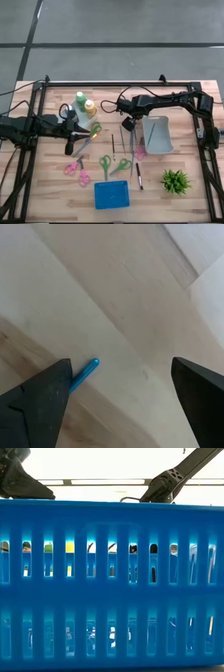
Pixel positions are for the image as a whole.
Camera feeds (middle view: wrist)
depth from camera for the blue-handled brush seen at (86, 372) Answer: 0.106 m
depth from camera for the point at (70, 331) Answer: 0.101 m
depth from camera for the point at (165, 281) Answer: 0.111 m
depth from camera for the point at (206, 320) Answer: 0.122 m
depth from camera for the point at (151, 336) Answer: 0.114 m
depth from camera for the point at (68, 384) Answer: 0.098 m
